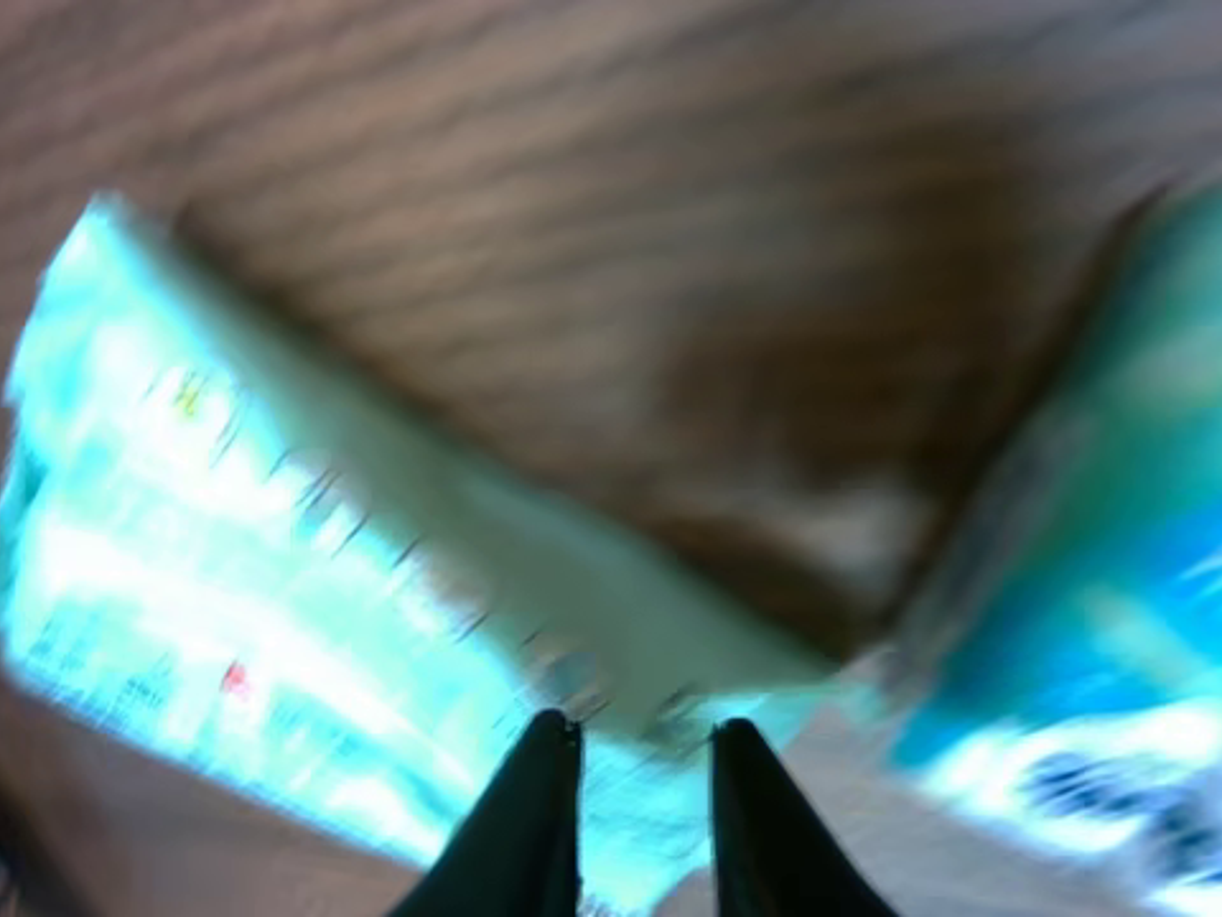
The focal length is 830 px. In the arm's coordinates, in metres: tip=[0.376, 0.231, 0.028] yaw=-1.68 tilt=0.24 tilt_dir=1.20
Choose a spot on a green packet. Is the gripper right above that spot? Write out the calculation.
Green packet: pixel (296, 597)
Where the gripper would land: (693, 687)
Error right in the image ~ -0.054 m
Error up in the image ~ 0.008 m
Image right, in the arm's axes = (cos(yaw), sin(yaw)) = (cos(-1.68), sin(-1.68)) = (-0.109, -0.994)
Image up, in the arm's axes = (-sin(yaw), cos(yaw)) = (0.994, -0.109)
Move = error right * image right + error up * image up = -0.054 * (-0.109, -0.994) + 0.008 * (0.994, -0.109) = (0.014, 0.053) m
Target = tip + move = (0.376, 0.231) + (0.014, 0.053) = (0.390, 0.284) m
Length of the move = sqrt(0.014**2 + 0.053**2) = 0.055 m
Lined up (within 0.02 m)? 0.055 >= 0.02, so no
